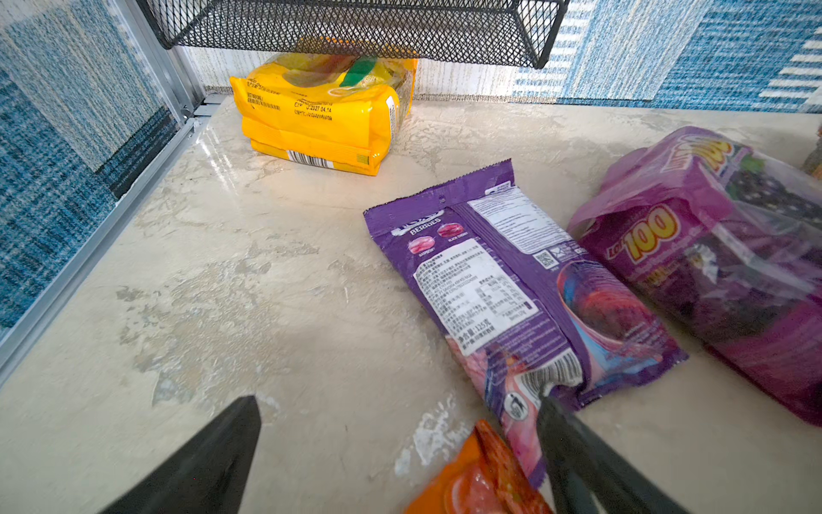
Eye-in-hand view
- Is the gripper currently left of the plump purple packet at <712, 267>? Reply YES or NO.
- YES.
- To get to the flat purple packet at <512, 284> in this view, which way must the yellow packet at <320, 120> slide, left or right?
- Right.
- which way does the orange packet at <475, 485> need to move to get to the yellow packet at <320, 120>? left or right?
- Left.
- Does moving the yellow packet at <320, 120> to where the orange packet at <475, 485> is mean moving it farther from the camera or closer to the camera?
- Closer.
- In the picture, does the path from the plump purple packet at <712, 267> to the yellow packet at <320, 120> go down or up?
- Up.
